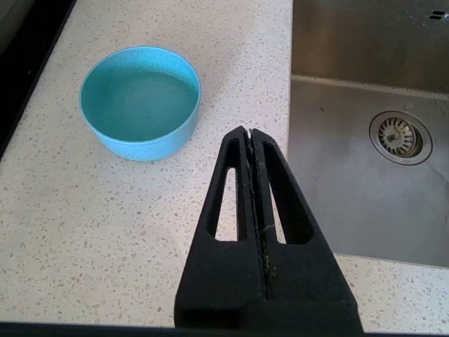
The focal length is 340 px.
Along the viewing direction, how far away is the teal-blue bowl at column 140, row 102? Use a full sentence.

The depth of the teal-blue bowl at column 140, row 102 is 0.379 metres.

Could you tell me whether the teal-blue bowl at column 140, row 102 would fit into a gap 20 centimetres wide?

Yes

